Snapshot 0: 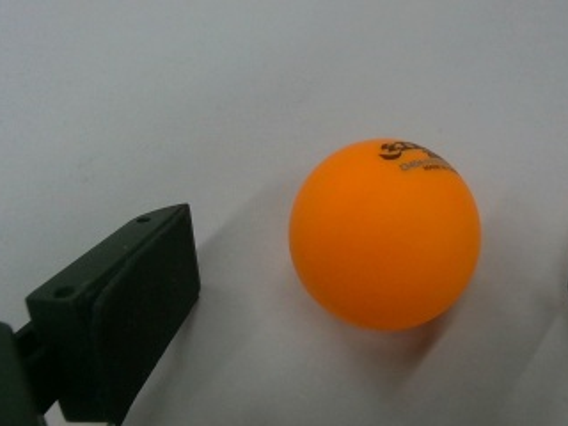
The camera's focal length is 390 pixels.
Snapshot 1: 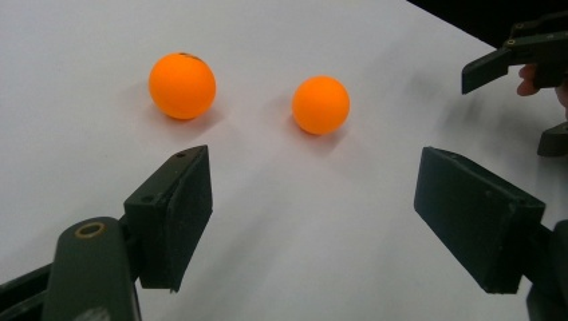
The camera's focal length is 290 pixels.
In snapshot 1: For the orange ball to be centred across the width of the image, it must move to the right.
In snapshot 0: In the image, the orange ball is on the right.
